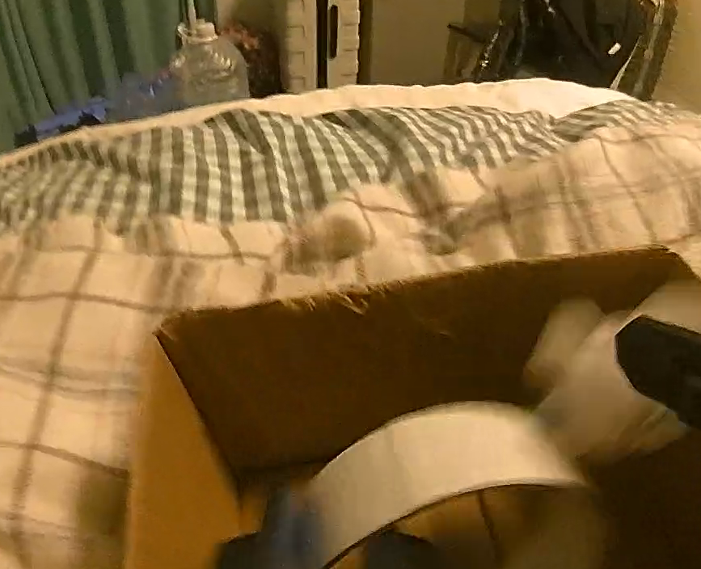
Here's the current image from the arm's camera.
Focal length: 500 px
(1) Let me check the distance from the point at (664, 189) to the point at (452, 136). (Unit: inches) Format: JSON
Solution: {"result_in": 7.0}
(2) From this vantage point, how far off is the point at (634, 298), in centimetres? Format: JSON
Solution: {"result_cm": 19.5}
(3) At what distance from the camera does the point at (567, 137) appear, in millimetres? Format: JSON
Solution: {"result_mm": 420}
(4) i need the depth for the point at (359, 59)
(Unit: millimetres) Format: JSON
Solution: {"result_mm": 1857}
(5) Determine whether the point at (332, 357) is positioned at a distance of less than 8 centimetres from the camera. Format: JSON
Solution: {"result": false}
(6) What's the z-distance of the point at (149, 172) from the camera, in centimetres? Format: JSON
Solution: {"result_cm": 34.6}
